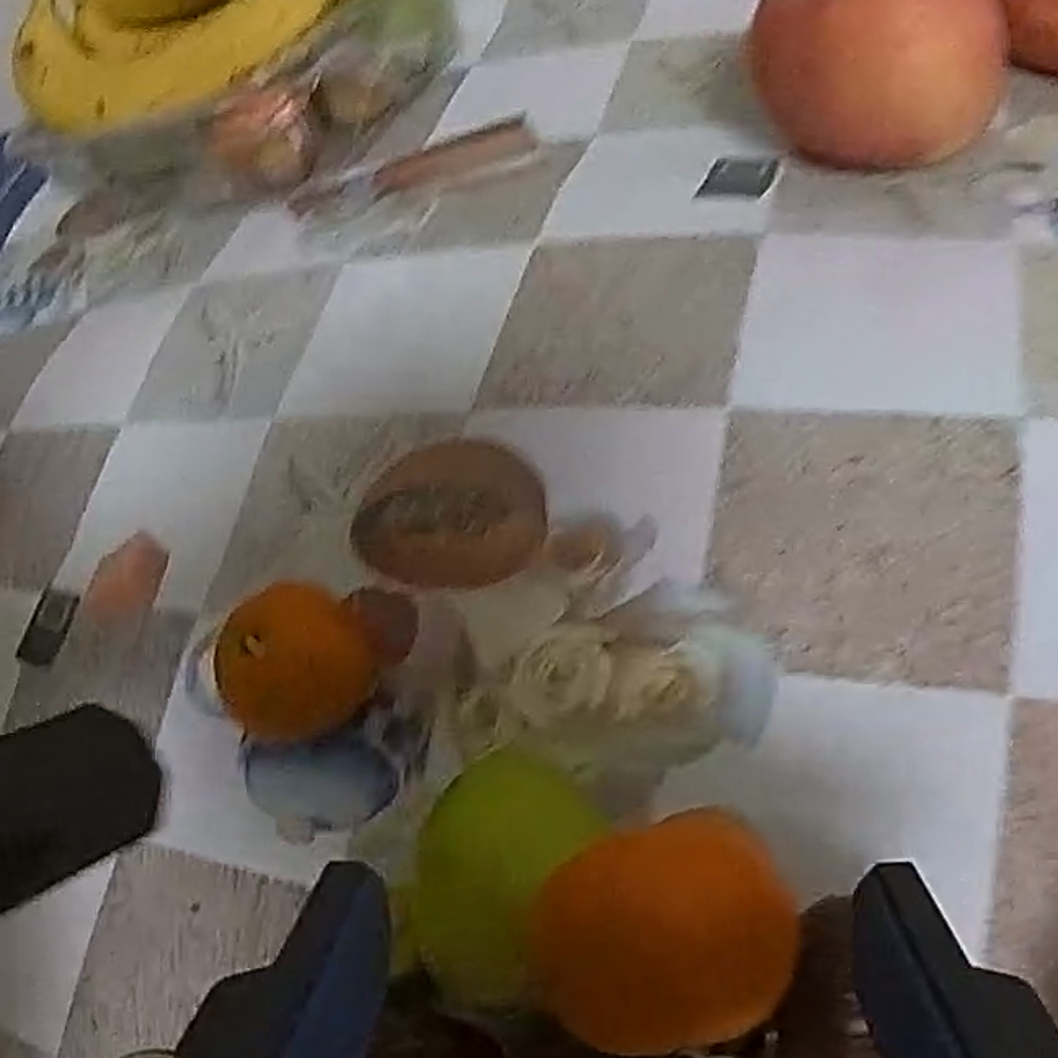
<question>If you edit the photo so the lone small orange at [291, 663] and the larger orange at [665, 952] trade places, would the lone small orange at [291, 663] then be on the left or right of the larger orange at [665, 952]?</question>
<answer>right</answer>
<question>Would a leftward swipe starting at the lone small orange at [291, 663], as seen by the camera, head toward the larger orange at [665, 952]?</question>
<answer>no</answer>
